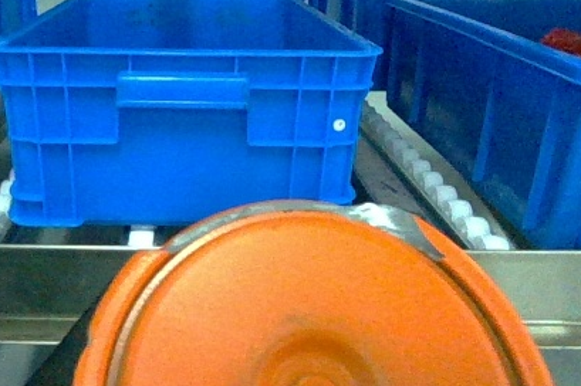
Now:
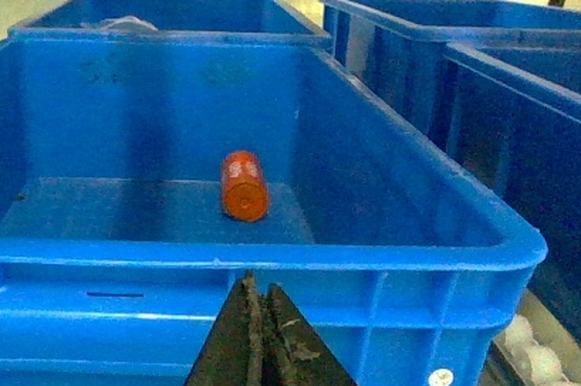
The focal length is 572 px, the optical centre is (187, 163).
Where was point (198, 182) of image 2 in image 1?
hidden
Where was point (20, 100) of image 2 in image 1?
[85, 38]
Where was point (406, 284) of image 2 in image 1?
[318, 70]
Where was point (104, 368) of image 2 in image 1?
[178, 107]
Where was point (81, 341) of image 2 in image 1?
[168, 94]
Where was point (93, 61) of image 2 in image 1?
[137, 10]
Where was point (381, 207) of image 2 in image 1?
hidden
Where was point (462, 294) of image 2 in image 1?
[343, 73]
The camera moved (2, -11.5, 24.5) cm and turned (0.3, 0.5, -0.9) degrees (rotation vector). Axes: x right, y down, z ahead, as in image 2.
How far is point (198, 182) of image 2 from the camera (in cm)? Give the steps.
Match in image 1: hidden, so can't triangulate
Depth by eye ≈ 62.7 cm
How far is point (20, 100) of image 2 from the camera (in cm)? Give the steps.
Match in image 1: (85, 38)
Lens distortion: small
With the camera's turn undone = (85, 38) rotated by (-0.3, -0.5, 0.9) degrees = (82, 39)
Disparity in x = 82 - 20 = 62 px
Pixels from centre = 82 - 187 = -105 px
Depth = (focal length · move right - pixels from centre · move ahead) / disparity = (572 · 2 - (-105) · 24.5) / 62 = (1144 - (-2572.5)) / 62 = 3716.5 / 62 = 59.9 cm
